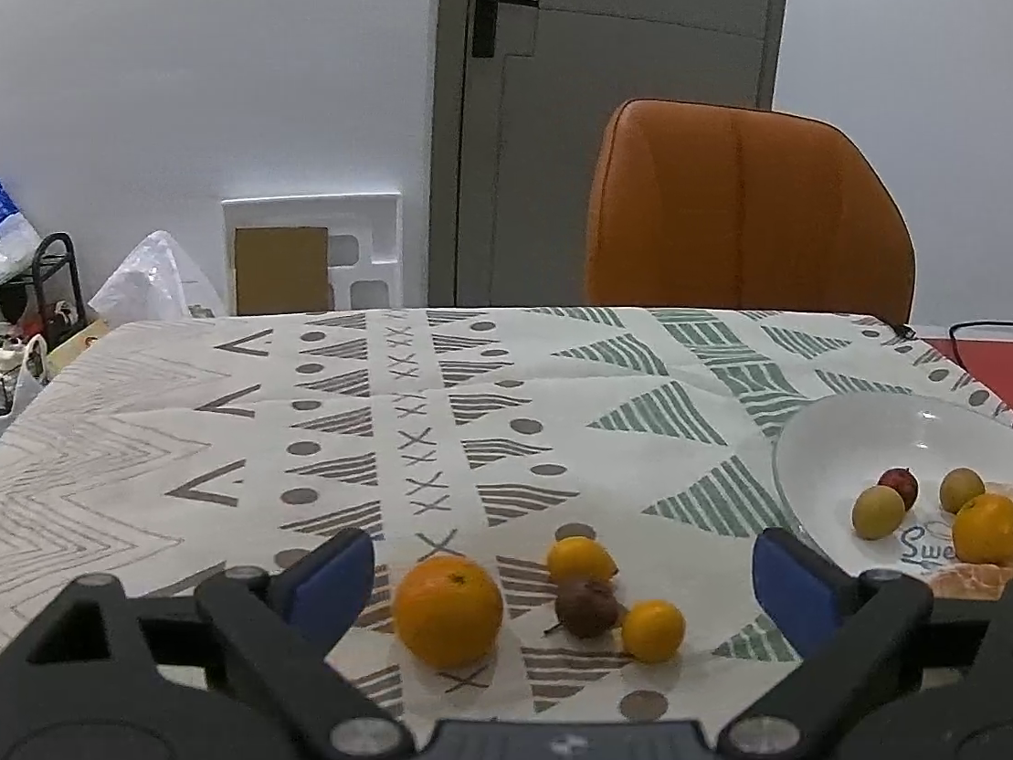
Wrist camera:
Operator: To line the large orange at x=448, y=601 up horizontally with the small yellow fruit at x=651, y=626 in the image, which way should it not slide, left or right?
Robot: left
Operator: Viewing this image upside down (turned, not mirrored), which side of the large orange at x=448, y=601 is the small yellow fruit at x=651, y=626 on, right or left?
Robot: left
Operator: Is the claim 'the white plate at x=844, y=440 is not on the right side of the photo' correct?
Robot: no
